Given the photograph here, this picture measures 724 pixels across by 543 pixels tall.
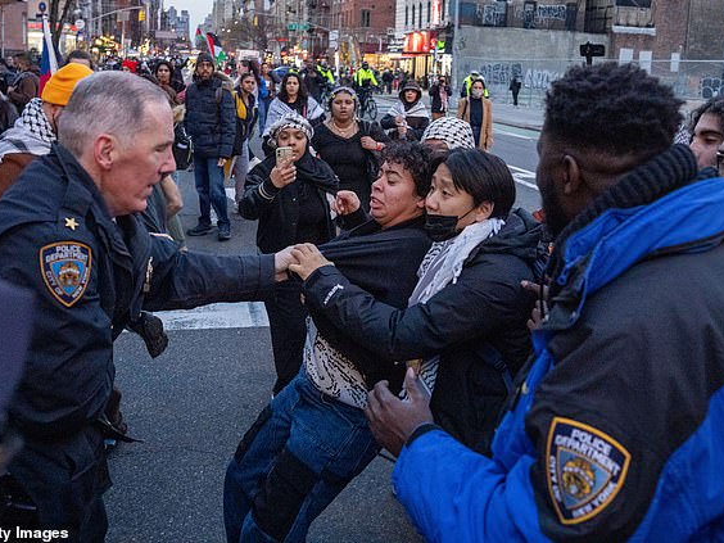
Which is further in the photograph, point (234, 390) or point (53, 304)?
point (234, 390)

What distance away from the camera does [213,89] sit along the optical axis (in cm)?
1108

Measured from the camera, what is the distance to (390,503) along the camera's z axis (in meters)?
4.42

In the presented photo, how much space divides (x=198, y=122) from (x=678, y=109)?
31.5 ft

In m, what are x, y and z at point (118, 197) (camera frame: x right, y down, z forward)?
(-0.74, -0.23, 2.54)

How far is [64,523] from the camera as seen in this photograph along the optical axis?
2448mm

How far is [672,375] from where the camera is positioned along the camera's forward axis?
1.45 metres

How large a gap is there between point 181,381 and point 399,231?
320cm

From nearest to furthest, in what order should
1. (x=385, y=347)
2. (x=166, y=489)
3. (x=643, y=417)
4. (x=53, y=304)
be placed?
(x=643, y=417) < (x=53, y=304) < (x=385, y=347) < (x=166, y=489)

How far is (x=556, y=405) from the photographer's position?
5.00 ft

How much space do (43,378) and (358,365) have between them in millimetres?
1157

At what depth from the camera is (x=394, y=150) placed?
140 inches

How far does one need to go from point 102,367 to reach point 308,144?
3.74 metres

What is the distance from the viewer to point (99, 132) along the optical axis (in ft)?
8.08

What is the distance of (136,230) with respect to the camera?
2.77m

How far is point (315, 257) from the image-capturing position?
3024 mm

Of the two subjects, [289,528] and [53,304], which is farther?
[289,528]

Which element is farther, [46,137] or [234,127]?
[234,127]

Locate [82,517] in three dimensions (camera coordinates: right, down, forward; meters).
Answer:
(-0.84, 0.74, 2.50)

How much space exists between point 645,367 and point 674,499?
251 mm

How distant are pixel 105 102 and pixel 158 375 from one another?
391cm

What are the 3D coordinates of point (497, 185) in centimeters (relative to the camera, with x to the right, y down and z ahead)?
(50, -31, 306)

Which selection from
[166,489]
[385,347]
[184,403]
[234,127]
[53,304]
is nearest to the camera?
[53,304]
